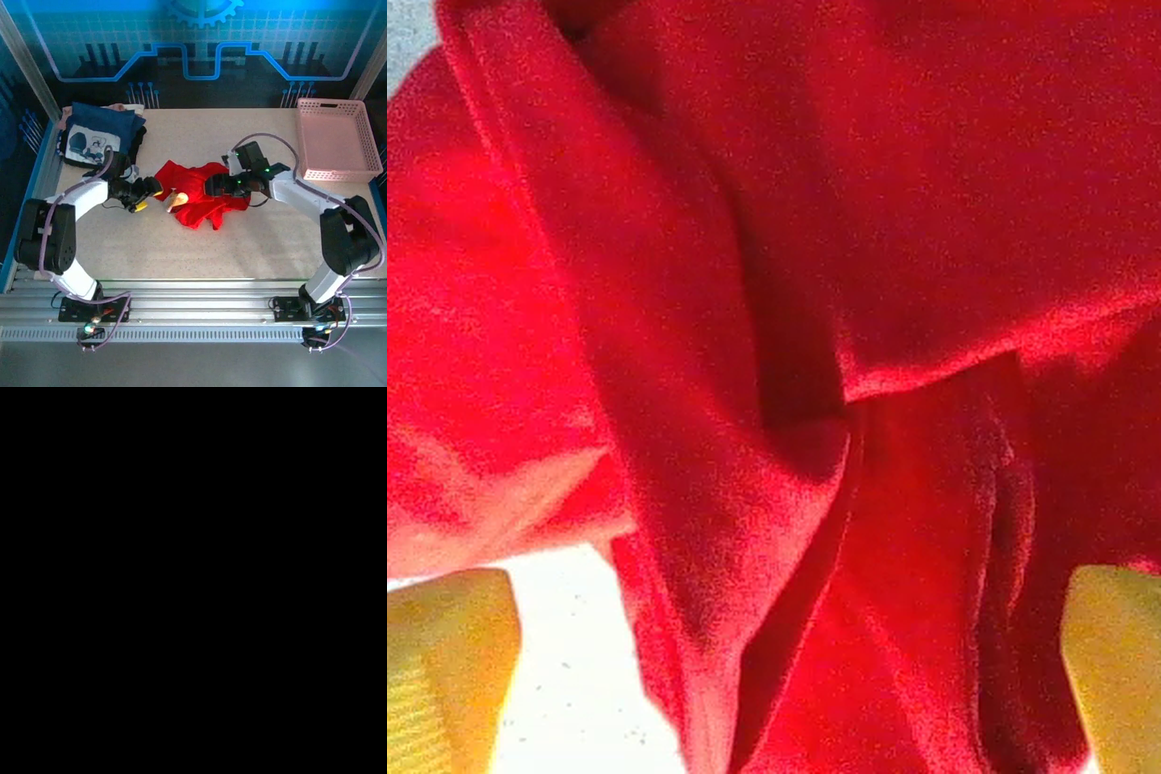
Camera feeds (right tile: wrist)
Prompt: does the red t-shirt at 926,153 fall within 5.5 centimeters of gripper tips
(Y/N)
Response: N.

